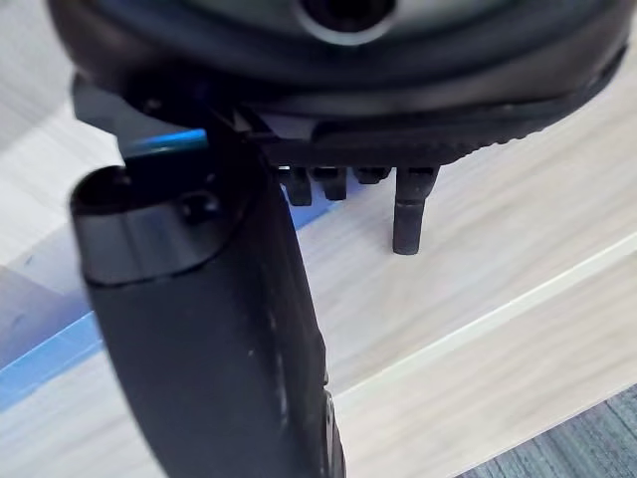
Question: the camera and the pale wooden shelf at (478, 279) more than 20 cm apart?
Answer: no

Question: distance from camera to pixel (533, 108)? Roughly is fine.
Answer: 6 cm

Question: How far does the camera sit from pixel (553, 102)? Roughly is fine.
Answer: 6 cm

